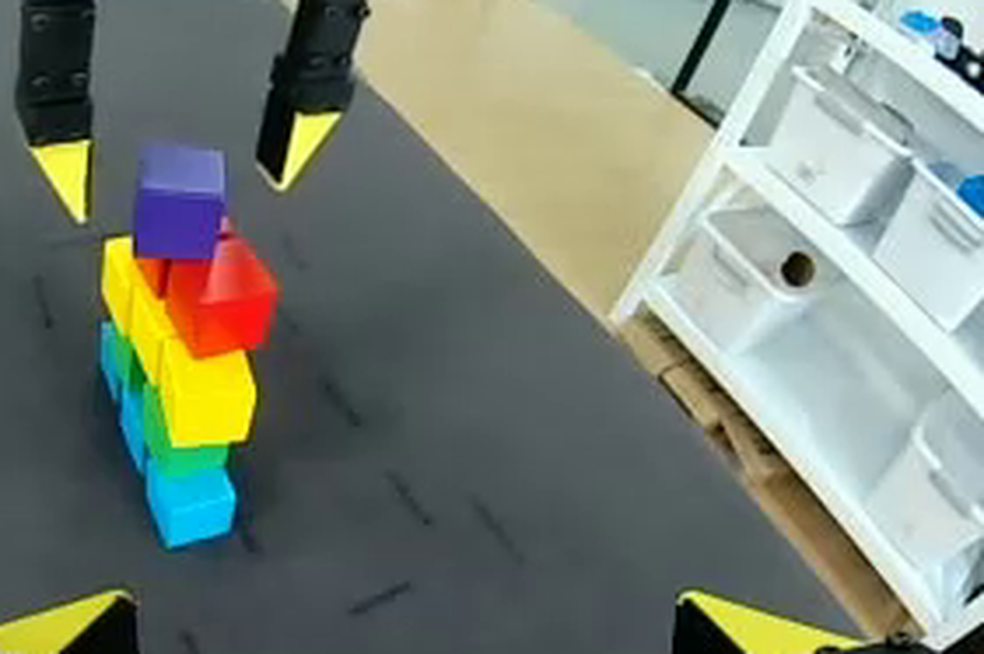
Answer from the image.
Tell me how wide the red cube near column 218, row 299 is. Write numbers in words.
Four centimetres.

Tell me how wide the yellow cube near column 204, row 389 is. Write numbers in words.
Three centimetres.

How do the red cube near column 218, row 299 and the blue cube near column 194, row 508 compare, which is closer to the camera?
The red cube.

Tell me the distance from the camera to the yellow cube near column 204, row 389. Write numbers in words.
Twenty-six centimetres.

